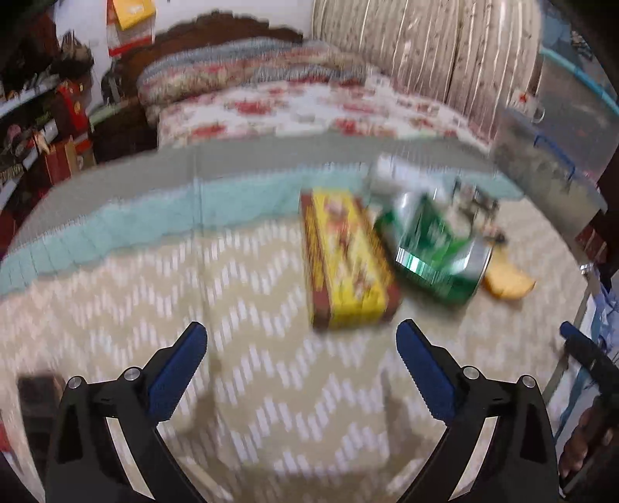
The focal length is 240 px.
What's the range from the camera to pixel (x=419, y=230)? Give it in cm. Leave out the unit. 17
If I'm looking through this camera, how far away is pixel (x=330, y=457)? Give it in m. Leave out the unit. 0.10
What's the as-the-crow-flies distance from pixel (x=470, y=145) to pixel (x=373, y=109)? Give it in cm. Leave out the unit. 48
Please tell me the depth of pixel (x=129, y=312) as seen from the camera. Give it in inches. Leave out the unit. 6
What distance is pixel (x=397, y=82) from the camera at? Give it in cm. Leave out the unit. 123
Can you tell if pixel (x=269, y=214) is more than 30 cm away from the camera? nope
